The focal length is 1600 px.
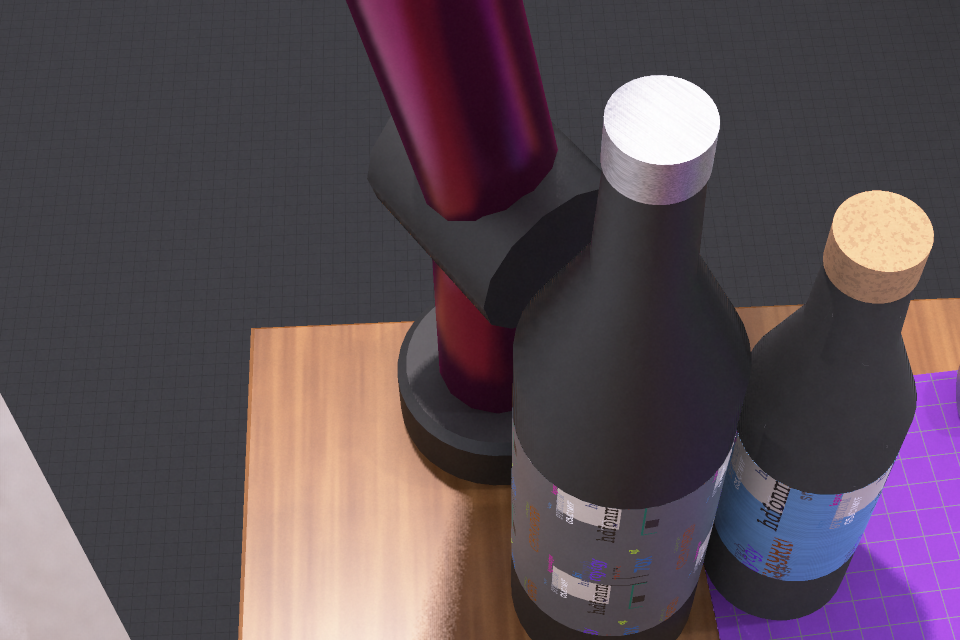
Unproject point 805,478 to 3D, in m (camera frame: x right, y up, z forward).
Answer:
(0.112, -0.055, 0.552)

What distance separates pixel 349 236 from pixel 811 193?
0.567 metres

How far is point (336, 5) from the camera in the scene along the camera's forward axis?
2.135m

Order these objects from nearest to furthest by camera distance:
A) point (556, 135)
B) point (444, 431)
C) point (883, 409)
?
1. point (883, 409)
2. point (556, 135)
3. point (444, 431)

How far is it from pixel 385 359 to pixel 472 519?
0.294 feet

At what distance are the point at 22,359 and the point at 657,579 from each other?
139.9 cm

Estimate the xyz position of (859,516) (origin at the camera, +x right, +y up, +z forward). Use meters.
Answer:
(0.139, -0.072, 0.585)

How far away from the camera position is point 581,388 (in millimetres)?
481

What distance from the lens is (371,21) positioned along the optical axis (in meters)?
0.456

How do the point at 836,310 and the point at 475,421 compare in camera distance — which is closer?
the point at 836,310

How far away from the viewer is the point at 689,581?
0.601 meters

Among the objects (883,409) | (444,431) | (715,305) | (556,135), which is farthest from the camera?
(444,431)

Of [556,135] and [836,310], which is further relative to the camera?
[556,135]

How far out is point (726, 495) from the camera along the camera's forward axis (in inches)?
23.92

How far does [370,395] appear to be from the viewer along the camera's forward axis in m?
0.717

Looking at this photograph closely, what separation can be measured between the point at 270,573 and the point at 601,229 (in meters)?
0.290

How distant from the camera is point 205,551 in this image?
1.707 m

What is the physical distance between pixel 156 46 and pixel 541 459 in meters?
1.691

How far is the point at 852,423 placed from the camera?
52.9 cm

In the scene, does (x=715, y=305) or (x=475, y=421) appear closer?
(x=715, y=305)

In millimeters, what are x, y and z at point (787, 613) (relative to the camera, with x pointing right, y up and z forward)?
(125, -119, 650)

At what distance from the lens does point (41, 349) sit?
184.8 cm

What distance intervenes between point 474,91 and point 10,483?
1.412 feet
